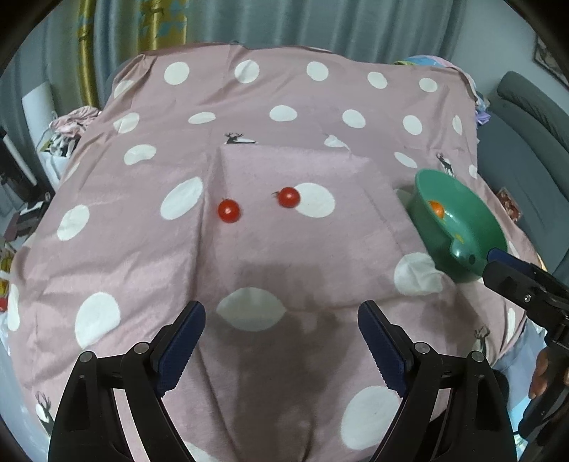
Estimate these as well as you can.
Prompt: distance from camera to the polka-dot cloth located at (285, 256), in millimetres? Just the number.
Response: 249

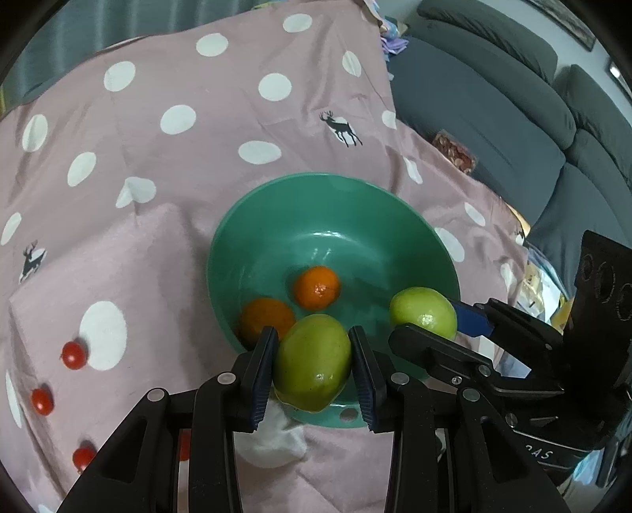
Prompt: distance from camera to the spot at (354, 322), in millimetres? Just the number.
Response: 235

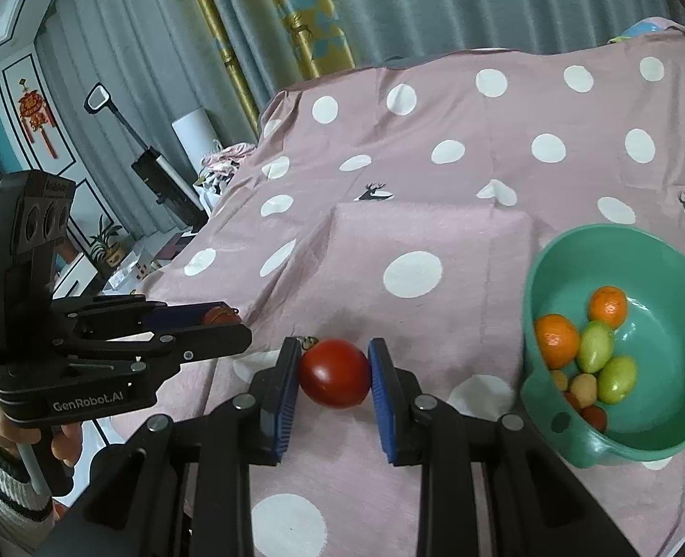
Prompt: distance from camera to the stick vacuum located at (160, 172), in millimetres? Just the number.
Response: 1165

